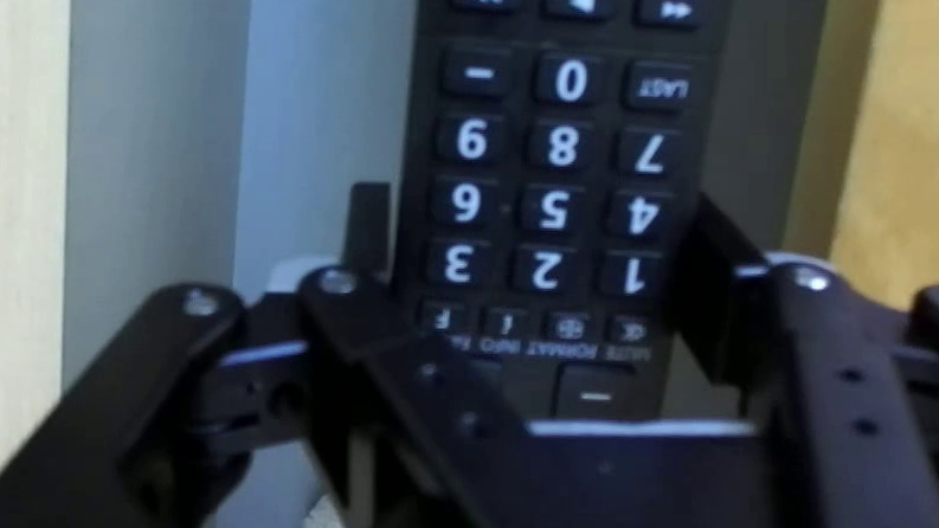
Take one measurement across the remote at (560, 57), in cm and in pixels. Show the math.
Physical span ≈ 4.9 cm
Edge pixels: (414, 43), (718, 74)
Span in pixels = √((718 − 414)² + (74 − 43)²) = 306 px
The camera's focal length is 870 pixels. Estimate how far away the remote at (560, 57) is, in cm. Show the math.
Distance = focal length × physical span ÷ span in pixels = 870 × 4.9 ÷ 306 = 13.9 cm
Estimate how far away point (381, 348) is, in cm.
10.2
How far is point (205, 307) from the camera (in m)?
0.115
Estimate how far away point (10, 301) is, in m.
0.234
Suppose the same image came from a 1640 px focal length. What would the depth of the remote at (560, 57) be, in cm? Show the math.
Distance = focal length × physical span ÷ span in pixels = 1640 × 4.9 ÷ 306 = 26.3 cm
